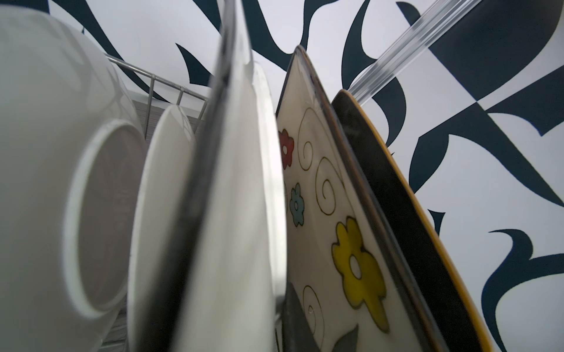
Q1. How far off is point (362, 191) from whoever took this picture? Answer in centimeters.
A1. 8.3 cm

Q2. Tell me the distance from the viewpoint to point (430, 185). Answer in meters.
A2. 0.331 m

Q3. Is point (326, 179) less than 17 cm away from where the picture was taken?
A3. yes

